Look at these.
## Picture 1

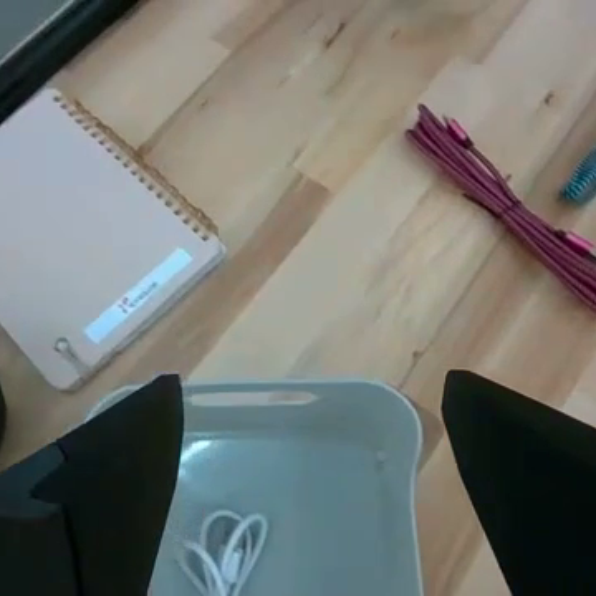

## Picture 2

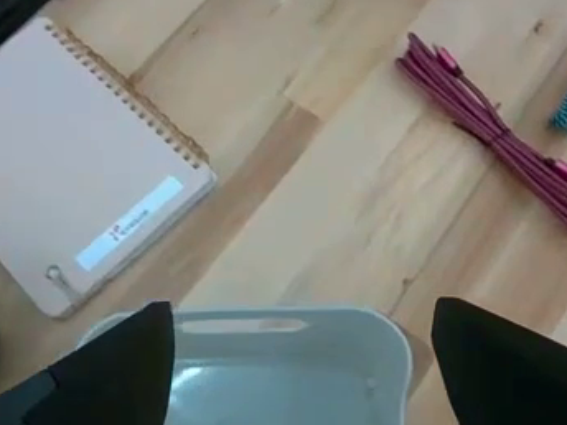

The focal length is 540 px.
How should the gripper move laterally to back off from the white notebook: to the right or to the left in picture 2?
Right.

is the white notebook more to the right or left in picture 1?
Left.

